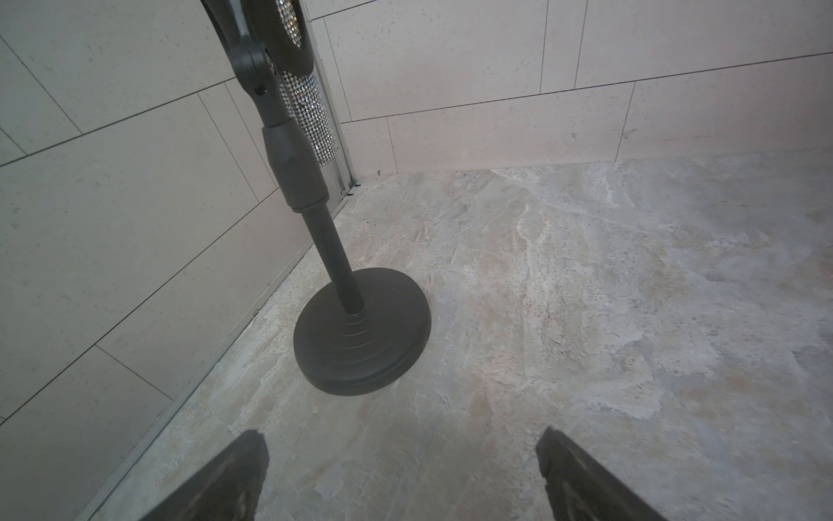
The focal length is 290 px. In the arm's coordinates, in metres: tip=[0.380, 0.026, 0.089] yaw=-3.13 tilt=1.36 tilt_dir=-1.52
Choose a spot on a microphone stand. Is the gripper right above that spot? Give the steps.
Microphone stand: pixel (362, 334)
Spot straight below the gripper: (437, 512)
Offset right in the image: about -0.045 m
Offset up in the image: about 0.099 m
Image right, in the arm's axes = (cos(yaw), sin(yaw)) = (cos(-3.13), sin(-3.13)) = (-1.000, -0.012)
Image up, in the arm's axes = (-sin(yaw), cos(yaw)) = (0.012, -1.000)
Move = offset right * image right + offset up * image up = -0.045 * (-1.000, -0.012) + 0.099 * (0.012, -1.000) = (0.046, -0.098) m
Goal = tip + move = (0.380, 0.026) + (0.046, -0.098) = (0.426, -0.072) m
Length of the move = sqrt(0.046^2 + (-0.098)^2) = 0.108 m
Lined up (within 0.02 m)? 0.108 >= 0.02, so no
